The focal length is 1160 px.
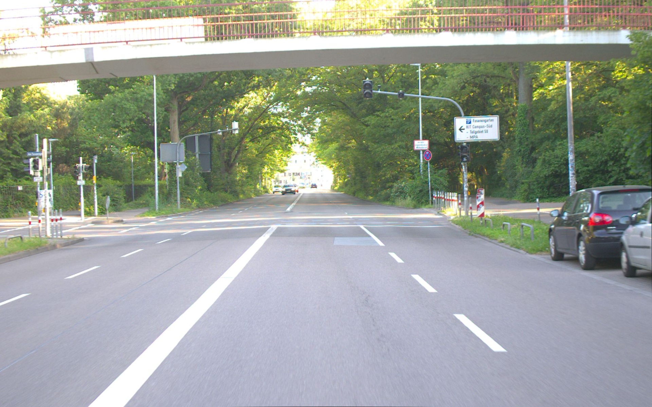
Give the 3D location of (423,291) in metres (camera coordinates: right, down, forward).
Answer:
(1.43, 1.31, 16.65)

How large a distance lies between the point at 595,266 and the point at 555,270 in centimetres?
72

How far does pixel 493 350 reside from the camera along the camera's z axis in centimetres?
1078

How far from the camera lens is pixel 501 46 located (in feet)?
113

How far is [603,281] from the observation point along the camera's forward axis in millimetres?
18664

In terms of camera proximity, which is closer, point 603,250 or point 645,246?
point 645,246

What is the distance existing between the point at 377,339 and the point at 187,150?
219 ft

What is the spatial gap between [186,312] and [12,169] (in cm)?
6338

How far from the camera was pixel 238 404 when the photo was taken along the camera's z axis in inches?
314

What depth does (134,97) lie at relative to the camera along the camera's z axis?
73.9m

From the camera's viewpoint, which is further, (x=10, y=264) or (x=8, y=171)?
(x=8, y=171)

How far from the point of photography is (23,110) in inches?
3028

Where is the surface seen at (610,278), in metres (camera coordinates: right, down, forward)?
(4.77, 1.31, 19.34)

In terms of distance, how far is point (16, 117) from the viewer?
7134 cm

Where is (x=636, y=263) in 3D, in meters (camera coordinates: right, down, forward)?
(5.15, 1.05, 19.18)

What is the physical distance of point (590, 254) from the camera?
21395 mm

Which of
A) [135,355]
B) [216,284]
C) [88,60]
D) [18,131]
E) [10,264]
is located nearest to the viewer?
[135,355]

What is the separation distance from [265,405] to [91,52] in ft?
89.3

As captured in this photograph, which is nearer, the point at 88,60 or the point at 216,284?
the point at 216,284

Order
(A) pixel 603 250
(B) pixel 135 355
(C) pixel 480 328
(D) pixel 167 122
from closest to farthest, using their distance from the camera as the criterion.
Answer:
(B) pixel 135 355 → (C) pixel 480 328 → (A) pixel 603 250 → (D) pixel 167 122

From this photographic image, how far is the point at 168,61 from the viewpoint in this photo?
3445 cm

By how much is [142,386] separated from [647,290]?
34.4 feet

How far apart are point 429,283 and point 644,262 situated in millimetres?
3754
